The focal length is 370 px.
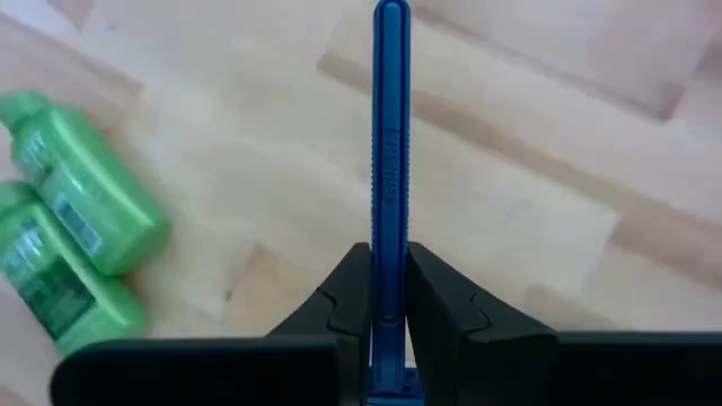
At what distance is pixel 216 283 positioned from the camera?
0.180 m

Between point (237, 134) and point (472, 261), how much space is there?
0.127 m

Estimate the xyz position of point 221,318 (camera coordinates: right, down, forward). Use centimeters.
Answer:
(-6.7, 5.7, 17.9)

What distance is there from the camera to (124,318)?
6.43 inches

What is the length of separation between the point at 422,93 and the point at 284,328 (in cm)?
13.7

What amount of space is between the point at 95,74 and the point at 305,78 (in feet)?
0.379

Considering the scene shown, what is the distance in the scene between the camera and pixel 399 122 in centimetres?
9.4

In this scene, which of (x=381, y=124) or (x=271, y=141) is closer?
(x=381, y=124)

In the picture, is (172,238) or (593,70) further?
(172,238)

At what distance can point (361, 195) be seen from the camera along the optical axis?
17.3 centimetres

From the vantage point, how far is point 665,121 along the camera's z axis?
157 mm

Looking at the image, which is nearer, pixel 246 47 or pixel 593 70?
pixel 593 70

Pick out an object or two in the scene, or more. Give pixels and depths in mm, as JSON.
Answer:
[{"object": "thin blue plastic razor handle", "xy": [389, 148], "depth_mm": 94}]

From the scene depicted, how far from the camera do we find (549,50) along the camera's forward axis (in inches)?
6.47

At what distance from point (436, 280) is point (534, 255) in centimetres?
9.9

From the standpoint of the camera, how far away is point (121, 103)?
191 mm

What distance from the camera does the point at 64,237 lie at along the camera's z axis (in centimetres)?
16.7

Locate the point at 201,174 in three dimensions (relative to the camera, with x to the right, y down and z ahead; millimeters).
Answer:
(-79, -14, 184)
